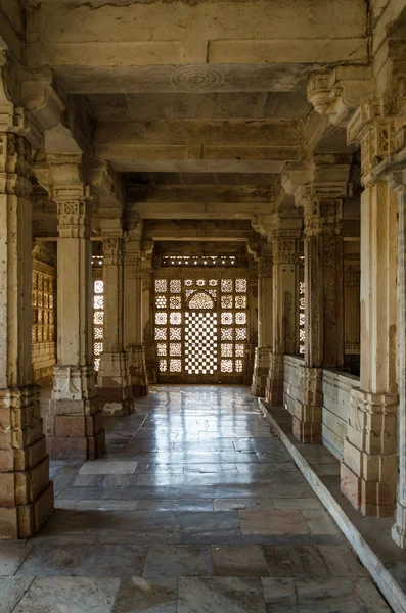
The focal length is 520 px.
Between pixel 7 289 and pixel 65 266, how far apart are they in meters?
2.49

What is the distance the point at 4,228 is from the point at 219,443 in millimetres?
4555

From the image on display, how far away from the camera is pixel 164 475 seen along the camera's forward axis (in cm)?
595

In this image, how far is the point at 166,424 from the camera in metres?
8.98

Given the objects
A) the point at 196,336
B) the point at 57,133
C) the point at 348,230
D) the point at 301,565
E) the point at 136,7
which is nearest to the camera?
the point at 301,565

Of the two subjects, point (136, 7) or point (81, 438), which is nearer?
point (136, 7)

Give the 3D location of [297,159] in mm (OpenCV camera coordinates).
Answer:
(1272, -1984, 6996)

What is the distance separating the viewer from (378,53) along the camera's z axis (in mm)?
4270

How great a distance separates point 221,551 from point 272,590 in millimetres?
657

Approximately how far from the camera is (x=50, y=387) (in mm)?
15562

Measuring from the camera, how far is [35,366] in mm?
14859

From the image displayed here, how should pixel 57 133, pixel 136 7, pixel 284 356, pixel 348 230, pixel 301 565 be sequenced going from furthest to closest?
1. pixel 348 230
2. pixel 284 356
3. pixel 57 133
4. pixel 136 7
5. pixel 301 565

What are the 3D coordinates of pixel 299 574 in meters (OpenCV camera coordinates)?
(0.67, 1.87, 3.60)

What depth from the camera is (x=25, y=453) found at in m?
4.32

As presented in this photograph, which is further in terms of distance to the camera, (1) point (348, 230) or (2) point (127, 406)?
(1) point (348, 230)

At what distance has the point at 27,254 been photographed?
15.1 ft

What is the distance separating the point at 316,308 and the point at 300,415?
147 centimetres

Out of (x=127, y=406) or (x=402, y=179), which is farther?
(x=127, y=406)

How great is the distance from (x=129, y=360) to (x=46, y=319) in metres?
5.09

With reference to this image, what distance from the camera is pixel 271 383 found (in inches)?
401

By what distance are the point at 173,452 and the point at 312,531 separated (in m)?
2.98

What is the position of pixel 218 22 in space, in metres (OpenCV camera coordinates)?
(0.13, -2.42, 4.42)

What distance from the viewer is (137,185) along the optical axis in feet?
31.9
